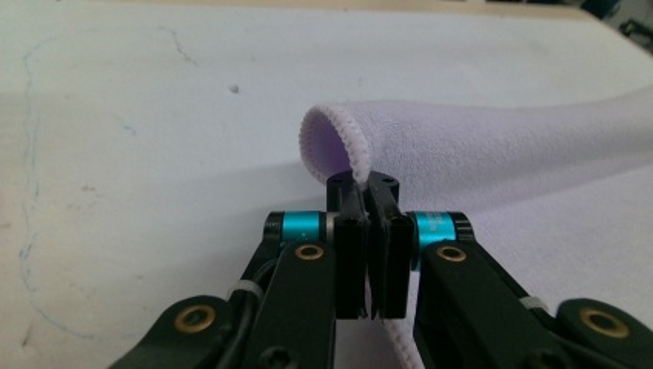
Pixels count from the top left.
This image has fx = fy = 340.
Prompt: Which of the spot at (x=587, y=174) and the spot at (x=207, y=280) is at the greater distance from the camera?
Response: the spot at (x=587, y=174)

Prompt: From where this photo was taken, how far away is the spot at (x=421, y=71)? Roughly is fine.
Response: about 0.25 m

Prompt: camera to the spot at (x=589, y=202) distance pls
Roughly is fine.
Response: about 0.20 m

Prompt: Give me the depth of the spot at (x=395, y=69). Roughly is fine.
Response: about 0.24 m

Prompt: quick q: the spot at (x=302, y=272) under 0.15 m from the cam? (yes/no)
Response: yes

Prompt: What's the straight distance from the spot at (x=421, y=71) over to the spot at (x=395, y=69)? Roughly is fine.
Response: about 0.02 m

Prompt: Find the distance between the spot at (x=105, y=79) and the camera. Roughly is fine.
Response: about 0.17 m

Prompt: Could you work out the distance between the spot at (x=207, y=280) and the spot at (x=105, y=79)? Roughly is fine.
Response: about 0.12 m

